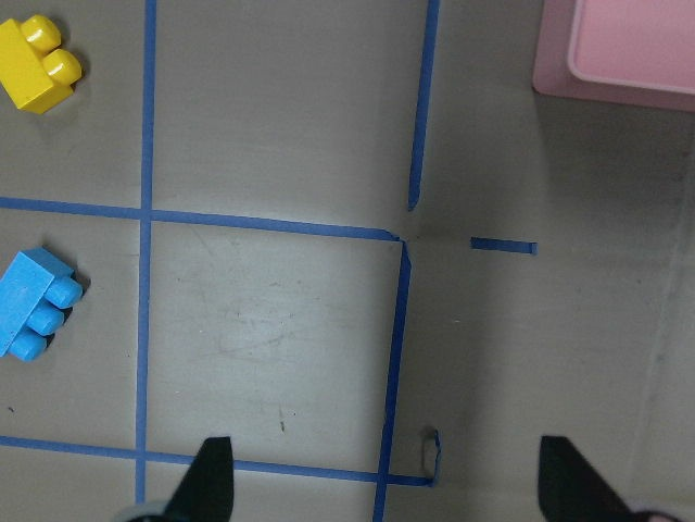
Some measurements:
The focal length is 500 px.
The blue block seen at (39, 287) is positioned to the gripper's left.
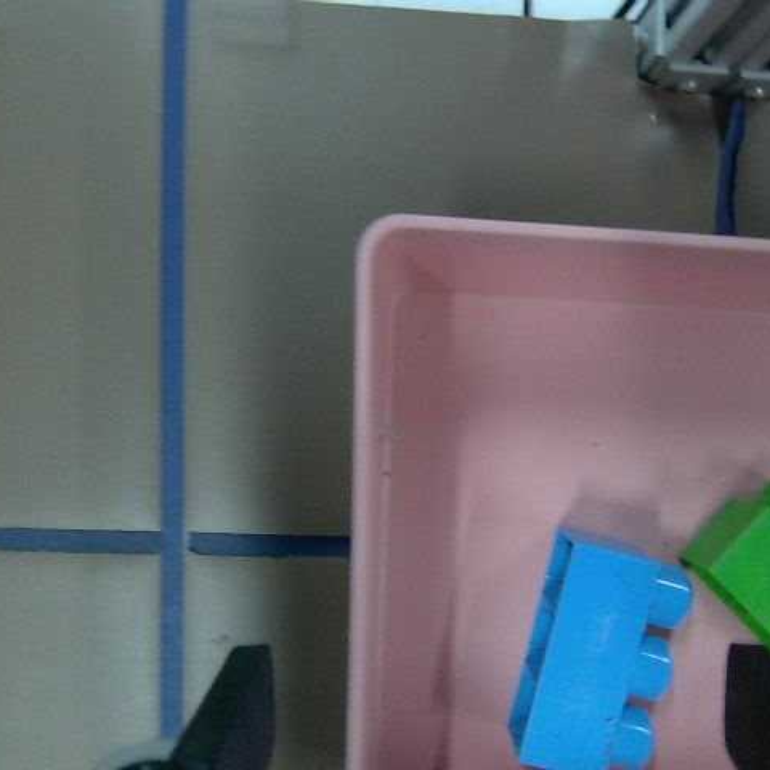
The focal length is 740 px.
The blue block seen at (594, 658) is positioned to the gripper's right.
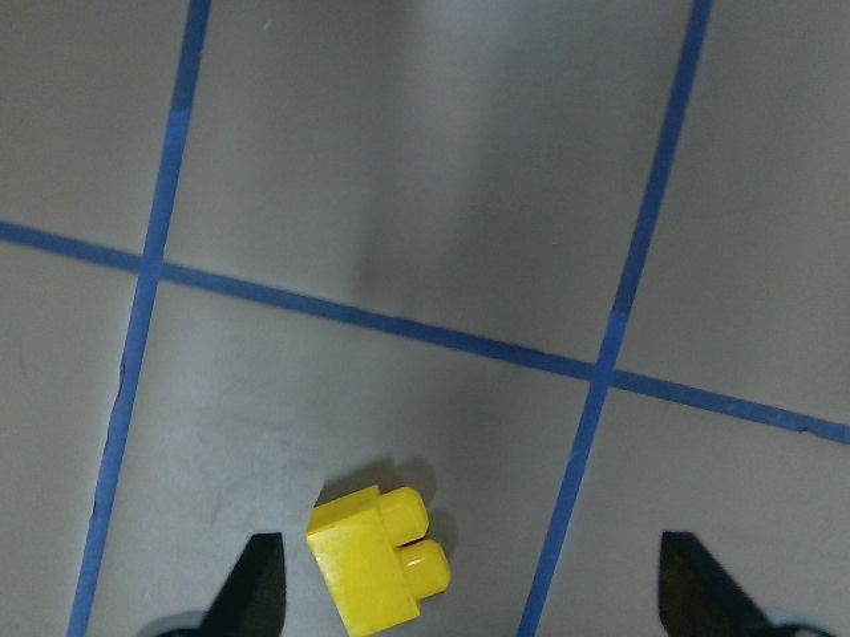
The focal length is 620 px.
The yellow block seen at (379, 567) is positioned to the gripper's left.
